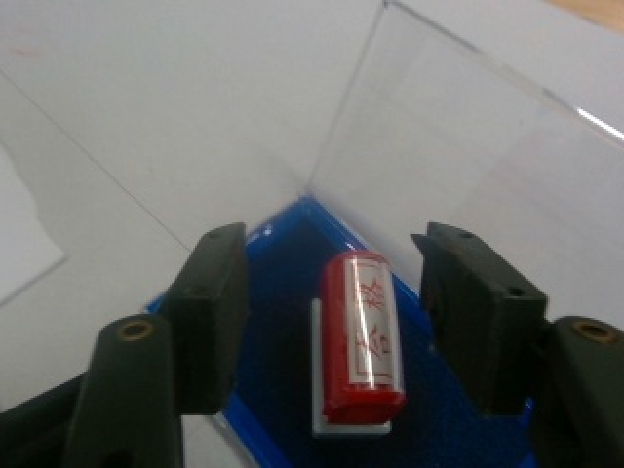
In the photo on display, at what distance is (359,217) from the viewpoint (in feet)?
0.666

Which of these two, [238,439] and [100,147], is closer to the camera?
[238,439]

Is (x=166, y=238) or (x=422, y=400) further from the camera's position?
(x=166, y=238)

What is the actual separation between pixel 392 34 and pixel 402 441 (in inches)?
9.62

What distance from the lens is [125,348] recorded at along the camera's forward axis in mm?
64

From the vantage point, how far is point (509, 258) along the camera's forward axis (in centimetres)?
19.5

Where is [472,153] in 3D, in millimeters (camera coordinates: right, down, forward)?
(85, -43, 227)

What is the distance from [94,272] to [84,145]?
78 mm

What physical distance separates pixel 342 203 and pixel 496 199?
7.6cm

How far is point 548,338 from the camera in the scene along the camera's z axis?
2.80 inches

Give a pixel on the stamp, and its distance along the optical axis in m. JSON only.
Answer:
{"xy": [361, 338], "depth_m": 0.121}

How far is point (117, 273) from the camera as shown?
18.3 centimetres

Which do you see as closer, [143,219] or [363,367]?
[363,367]

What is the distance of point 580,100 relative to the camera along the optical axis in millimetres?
253

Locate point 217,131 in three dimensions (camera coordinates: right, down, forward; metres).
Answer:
(-0.052, -0.056, 0.229)

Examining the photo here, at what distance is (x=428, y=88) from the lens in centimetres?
25.2

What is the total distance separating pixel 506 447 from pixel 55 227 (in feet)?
0.673

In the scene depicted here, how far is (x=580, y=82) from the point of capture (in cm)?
26.1
